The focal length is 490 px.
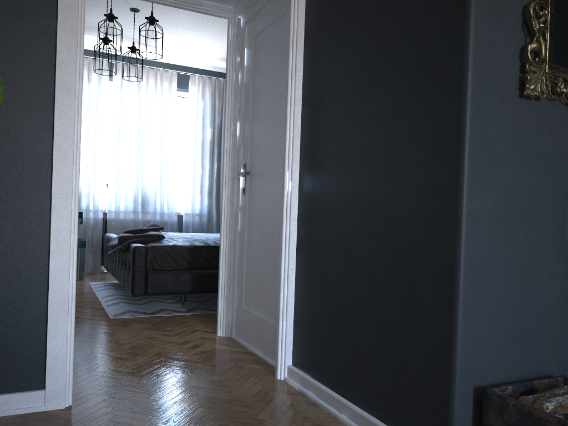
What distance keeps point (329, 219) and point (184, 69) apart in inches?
219

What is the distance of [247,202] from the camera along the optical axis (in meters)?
3.21

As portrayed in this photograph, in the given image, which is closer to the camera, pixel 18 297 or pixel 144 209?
pixel 18 297

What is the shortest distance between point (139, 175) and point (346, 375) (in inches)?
204

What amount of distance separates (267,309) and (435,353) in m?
1.41

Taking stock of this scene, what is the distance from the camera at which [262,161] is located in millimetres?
3018

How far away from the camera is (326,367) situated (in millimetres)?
2216

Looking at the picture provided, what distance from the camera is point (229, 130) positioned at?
3.35m

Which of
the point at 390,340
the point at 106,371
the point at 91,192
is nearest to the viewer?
the point at 390,340

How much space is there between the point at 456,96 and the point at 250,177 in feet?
5.89

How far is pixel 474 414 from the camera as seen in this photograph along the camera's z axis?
157cm

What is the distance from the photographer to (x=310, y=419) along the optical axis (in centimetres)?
204

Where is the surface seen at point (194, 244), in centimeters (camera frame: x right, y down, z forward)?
(-77, 20, 427)

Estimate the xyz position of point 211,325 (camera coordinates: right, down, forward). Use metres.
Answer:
(-0.54, 0.78, 3.66)

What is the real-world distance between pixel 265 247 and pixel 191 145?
171 inches

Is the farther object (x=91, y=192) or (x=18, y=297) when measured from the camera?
(x=91, y=192)

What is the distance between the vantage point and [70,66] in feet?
6.66

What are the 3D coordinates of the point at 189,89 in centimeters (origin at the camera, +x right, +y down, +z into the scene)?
(-132, -184, 691)

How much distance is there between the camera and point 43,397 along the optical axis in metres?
2.03

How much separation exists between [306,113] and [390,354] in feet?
4.09

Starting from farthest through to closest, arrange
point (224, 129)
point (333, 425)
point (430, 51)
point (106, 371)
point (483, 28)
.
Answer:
1. point (224, 129)
2. point (106, 371)
3. point (333, 425)
4. point (430, 51)
5. point (483, 28)

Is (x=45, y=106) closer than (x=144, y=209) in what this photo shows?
Yes

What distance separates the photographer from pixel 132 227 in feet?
21.6
